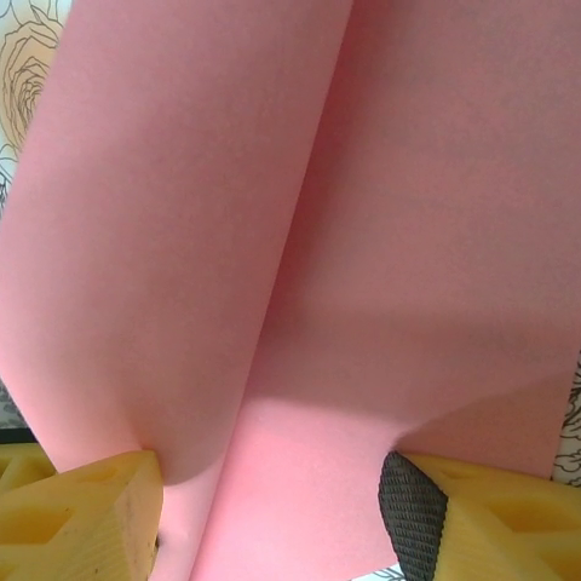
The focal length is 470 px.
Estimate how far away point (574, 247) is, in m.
0.06
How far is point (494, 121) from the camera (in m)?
0.07
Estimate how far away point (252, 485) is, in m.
0.11
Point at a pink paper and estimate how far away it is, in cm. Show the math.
Position in the image: (130, 283)
Edges: (4, 221), (269, 295)
Size in pixels = sqrt((269 - 4)^2 + (295 - 221)^2) = 275 px
Actual size: about 4.6 cm
Distance from the camera = focal length * actual size / size in pixels = 470 * 4.6 / 275 = 7.9 cm
